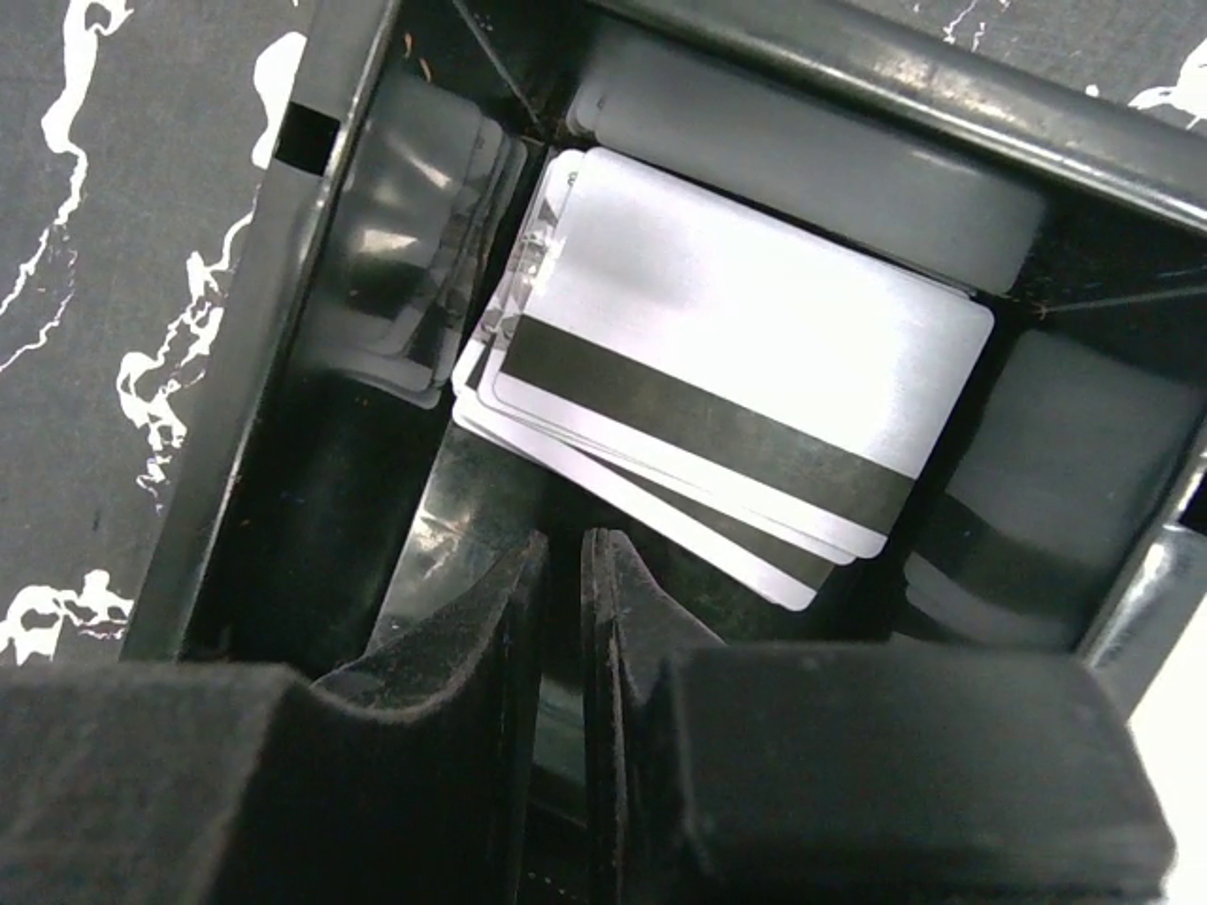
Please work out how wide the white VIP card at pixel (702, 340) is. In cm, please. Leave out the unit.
5.3
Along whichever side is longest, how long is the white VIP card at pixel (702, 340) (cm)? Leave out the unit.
8.5
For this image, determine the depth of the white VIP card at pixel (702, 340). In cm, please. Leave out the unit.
14.8
